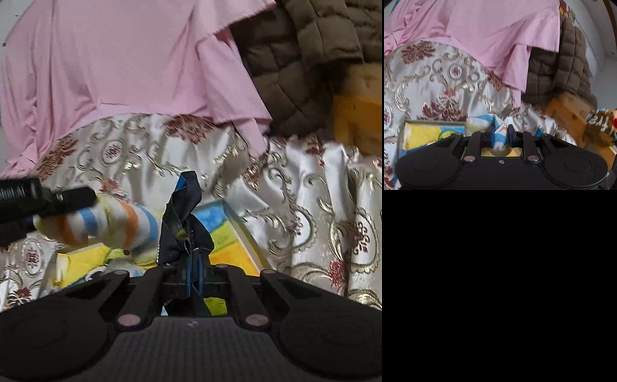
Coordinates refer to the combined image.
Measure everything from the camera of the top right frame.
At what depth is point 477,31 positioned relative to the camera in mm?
637

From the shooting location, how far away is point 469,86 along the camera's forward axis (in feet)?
1.22

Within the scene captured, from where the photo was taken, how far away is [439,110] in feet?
0.98

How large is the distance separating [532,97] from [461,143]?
0.56m

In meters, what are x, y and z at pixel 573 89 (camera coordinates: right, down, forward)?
(0.346, -0.055, 0.443)

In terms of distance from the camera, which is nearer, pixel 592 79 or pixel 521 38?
pixel 521 38

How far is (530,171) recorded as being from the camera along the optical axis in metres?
0.05

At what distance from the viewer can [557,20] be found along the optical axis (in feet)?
1.57

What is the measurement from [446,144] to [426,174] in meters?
0.04

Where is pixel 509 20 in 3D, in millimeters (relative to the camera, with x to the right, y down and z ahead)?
(61, -619, 678)

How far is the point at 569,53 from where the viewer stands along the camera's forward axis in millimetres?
473

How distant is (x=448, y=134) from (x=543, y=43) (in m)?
0.62

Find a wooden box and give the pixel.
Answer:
(569, 113)

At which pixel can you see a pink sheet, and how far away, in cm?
[486,32], 66.8 cm

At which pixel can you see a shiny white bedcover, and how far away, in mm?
(442, 81), 326 mm

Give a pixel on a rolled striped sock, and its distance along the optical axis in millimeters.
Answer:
[486,124], 138 millimeters

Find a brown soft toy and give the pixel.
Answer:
(599, 131)

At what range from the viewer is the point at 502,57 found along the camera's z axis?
70.0 cm

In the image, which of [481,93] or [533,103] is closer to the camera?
[481,93]

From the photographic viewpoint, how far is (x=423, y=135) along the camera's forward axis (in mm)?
236

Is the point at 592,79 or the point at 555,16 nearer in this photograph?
the point at 555,16

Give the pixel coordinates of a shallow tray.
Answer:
(401, 131)

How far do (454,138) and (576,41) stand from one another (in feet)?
2.33
